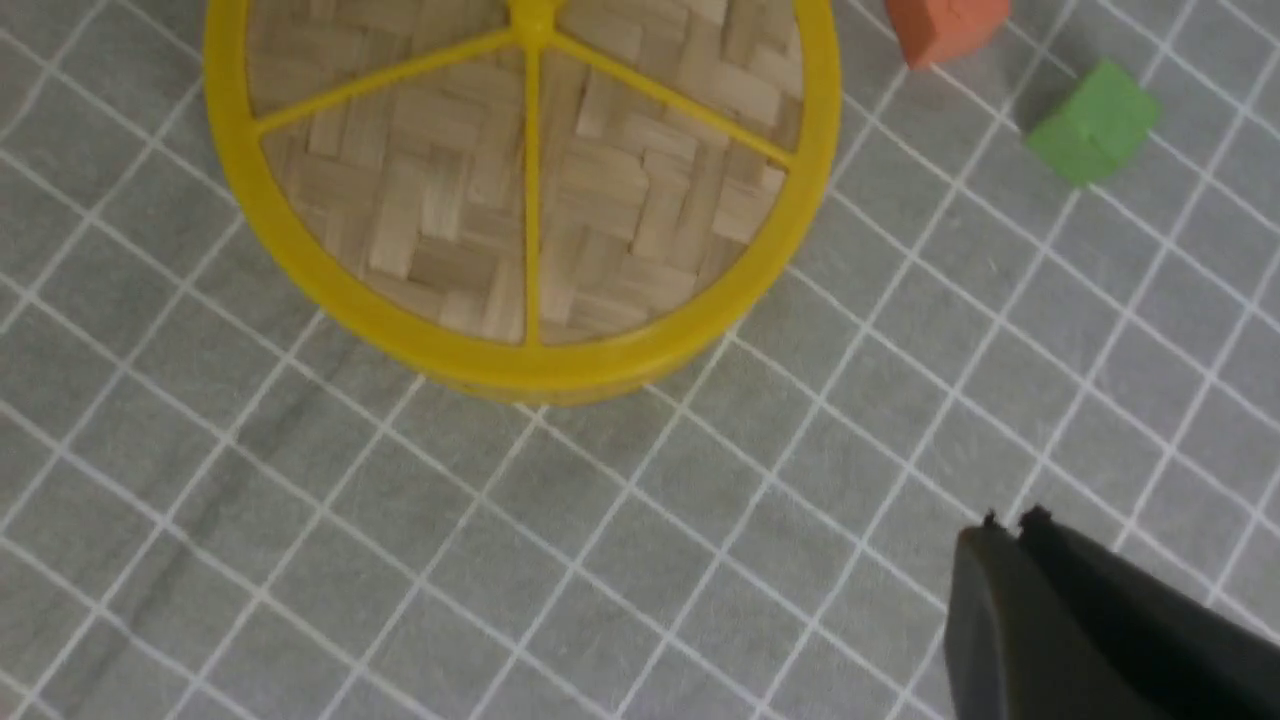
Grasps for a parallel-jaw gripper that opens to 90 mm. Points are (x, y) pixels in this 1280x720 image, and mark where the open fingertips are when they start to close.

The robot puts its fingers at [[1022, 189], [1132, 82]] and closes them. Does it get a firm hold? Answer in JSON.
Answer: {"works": true}

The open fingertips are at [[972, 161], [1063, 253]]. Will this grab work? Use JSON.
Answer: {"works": false, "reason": "misses"}

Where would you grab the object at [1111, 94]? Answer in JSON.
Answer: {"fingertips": [[1031, 93], [1125, 177]]}

